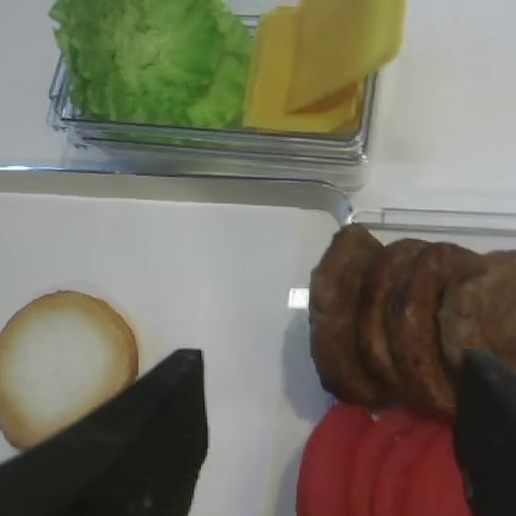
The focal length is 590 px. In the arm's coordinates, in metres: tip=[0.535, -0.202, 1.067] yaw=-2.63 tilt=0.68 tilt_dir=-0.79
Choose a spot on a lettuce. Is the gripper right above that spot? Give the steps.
Lettuce: pixel (150, 61)
Spot straight below the gripper: (408, 421)
Offset right in the image ≈ -0.163 m
Offset up in the image ≈ 0.231 m
Image right, in the arm's axes = (cos(yaw), sin(yaw)) = (cos(-2.63), sin(-2.63)) = (-0.872, -0.490)
Image up, in the arm's axes = (-sin(yaw), cos(yaw)) = (0.490, -0.872)
Move = offset right × image right + offset up × image up = -0.163 × (-0.872, -0.490) + 0.231 × (0.490, -0.872) = (0.255, -0.122) m
Target = tip + move = (0.535, -0.202) + (0.255, -0.122) = (0.790, -0.324) m
Distance to move = √(0.255² + (-0.122)²) = 0.283 m
Lined up (within 0.02 m)? 0.283 ≥ 0.02, so no
